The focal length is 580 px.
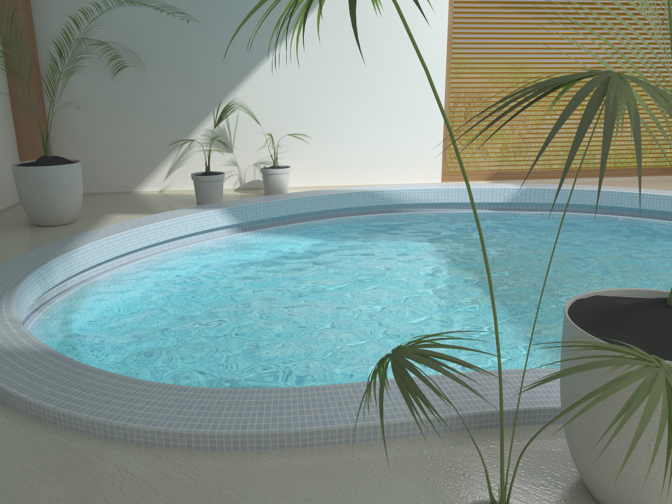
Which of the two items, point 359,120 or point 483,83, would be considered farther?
point 483,83

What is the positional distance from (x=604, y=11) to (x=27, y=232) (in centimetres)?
1328

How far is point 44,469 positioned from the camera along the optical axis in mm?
2190

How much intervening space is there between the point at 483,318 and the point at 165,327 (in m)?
2.30

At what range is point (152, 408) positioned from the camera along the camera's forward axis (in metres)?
2.45

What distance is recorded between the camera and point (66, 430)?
2.44 metres

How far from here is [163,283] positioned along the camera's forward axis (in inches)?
201

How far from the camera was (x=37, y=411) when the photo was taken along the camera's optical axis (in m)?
2.51

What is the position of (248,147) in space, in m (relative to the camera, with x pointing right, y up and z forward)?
(-1.22, 1.46, 8.11)

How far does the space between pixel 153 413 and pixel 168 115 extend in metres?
6.18

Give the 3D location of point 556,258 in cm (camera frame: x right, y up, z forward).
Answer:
(218, -6, 576)

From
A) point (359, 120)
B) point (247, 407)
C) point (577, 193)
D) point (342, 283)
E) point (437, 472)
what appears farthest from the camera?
point (359, 120)

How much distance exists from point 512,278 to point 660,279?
1282 mm

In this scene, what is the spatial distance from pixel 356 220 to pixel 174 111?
9.51ft

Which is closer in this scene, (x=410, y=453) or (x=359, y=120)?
(x=410, y=453)

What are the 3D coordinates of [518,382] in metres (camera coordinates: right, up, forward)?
(0.83, -0.59, 2.65)

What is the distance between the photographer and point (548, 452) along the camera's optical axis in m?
2.27

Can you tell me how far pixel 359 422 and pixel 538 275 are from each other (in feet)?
11.1

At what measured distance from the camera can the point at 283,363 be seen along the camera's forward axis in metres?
3.58

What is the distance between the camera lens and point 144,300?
469 centimetres

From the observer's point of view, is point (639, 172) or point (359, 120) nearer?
point (639, 172)

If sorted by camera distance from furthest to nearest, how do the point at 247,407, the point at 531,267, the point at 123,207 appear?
the point at 123,207 → the point at 531,267 → the point at 247,407

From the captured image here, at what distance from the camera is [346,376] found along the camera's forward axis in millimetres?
3422
